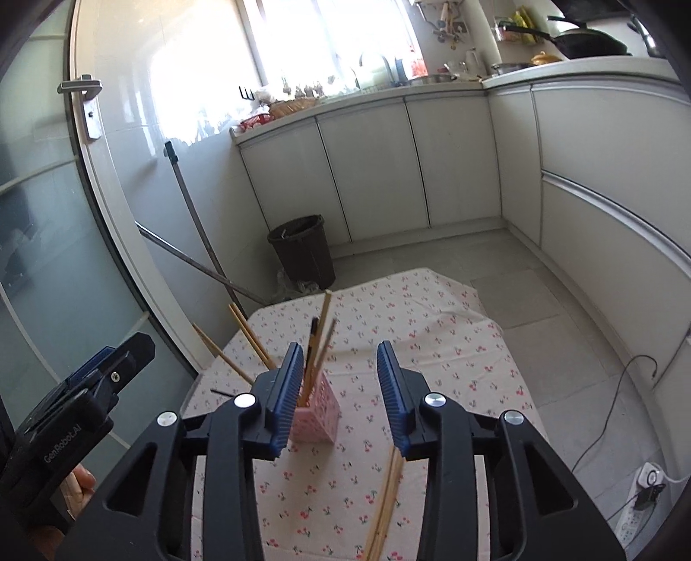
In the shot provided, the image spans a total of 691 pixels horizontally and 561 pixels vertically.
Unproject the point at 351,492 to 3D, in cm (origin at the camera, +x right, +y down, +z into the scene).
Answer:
(1.3, 26.1, 26.1)

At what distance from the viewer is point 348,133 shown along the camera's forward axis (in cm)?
103.9

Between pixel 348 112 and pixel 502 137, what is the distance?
0.70 m

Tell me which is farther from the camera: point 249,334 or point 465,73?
point 465,73

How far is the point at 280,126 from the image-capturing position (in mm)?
1030

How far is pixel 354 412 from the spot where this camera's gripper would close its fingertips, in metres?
0.29

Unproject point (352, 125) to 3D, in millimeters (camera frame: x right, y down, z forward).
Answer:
(50, -701, 1017)

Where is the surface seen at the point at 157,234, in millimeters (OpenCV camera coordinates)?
(-515, -143, 609)

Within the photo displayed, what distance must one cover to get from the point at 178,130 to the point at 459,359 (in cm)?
105.8

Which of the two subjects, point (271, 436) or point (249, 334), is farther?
point (249, 334)

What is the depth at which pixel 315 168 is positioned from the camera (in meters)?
1.14

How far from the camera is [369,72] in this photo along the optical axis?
1.18 metres

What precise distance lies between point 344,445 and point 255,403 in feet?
1.02

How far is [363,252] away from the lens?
1.37 meters

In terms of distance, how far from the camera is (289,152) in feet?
3.63

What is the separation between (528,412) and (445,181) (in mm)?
1097

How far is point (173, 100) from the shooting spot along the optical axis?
644 millimetres

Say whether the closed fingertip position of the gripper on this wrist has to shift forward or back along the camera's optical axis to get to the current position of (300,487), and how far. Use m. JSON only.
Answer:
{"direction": "forward", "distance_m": 0.150}

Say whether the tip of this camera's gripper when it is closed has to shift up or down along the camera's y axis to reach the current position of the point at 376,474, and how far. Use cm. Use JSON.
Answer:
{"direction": "down", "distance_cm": 20.6}

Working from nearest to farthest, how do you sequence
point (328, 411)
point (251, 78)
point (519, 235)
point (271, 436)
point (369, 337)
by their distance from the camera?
point (271, 436)
point (328, 411)
point (369, 337)
point (519, 235)
point (251, 78)

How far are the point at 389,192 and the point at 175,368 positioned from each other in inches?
43.34

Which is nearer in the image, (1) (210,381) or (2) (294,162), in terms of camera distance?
(1) (210,381)

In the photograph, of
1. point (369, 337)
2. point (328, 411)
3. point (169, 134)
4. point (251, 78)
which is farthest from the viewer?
point (251, 78)

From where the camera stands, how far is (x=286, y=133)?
1055mm

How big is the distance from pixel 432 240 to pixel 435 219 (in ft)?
0.38

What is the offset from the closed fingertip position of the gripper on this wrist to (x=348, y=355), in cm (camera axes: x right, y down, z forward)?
(1.3, 9.0, 34.0)

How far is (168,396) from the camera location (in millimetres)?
453
